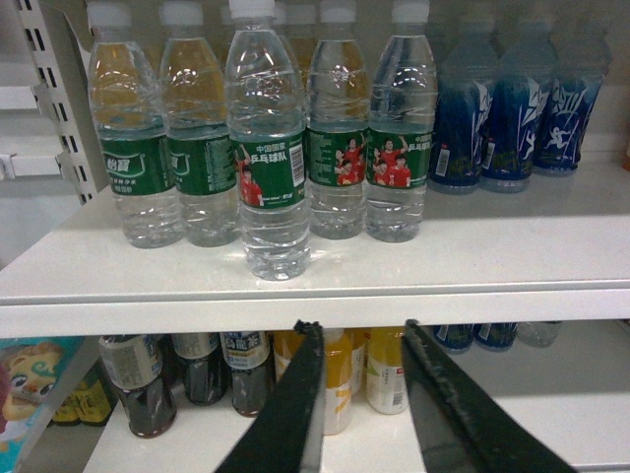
<question>Pixel 322,204 is how far from the camera, in inches? A rough figure will do.</question>
<answer>about 16 inches</answer>
<question>Need the farther of pixel 421,381 and pixel 486,90 from the camera.</question>
<answer>pixel 486,90</answer>
<question>Which one is less deep in the scene, pixel 289,132 or pixel 127,117?</question>
<answer>pixel 289,132</answer>
<question>between pixel 471,352 and pixel 341,235 which is further from camera</question>
<answer>pixel 471,352</answer>
<question>How far is pixel 127,117 from pixel 289,132, in inches? A rough figure will do.</question>
<answer>about 6 inches</answer>
